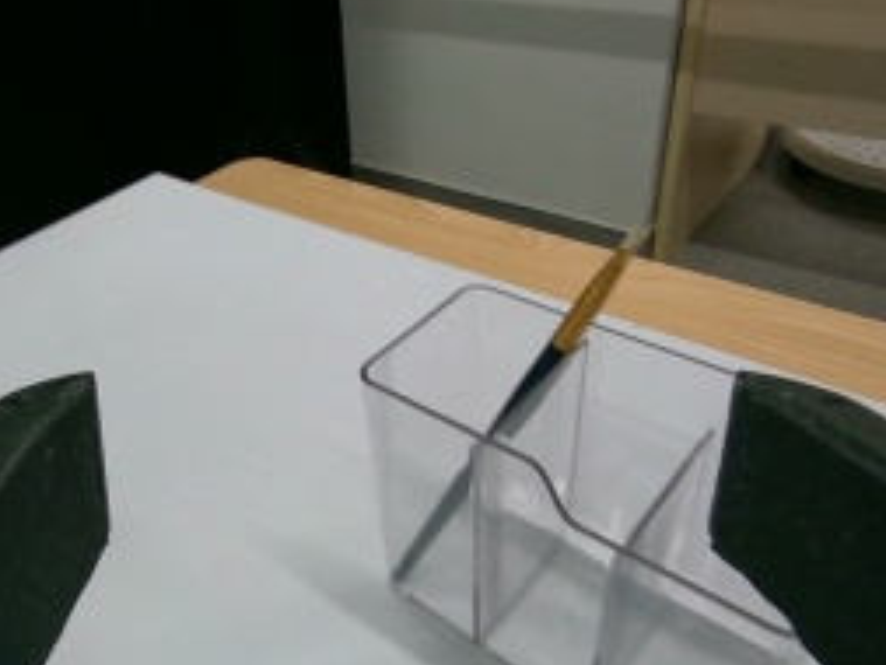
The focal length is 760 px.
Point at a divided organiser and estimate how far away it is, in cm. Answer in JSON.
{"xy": [548, 516], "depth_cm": 19.3}
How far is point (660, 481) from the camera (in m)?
0.239
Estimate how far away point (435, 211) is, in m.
0.556
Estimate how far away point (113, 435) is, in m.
0.369
